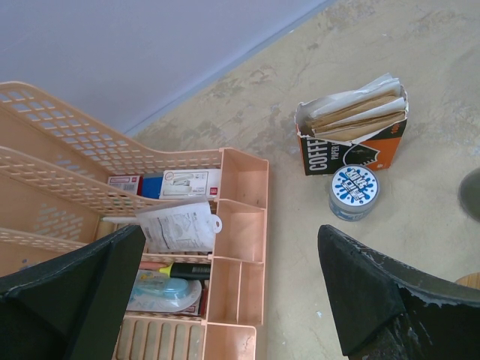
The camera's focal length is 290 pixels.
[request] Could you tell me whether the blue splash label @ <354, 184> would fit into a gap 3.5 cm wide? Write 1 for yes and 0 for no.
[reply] 0
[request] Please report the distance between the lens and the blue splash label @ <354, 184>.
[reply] I'd estimate 39.9 cm.
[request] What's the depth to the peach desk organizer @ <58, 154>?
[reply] 45.4 cm.
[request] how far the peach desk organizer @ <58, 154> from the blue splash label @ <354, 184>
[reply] 44.8 cm
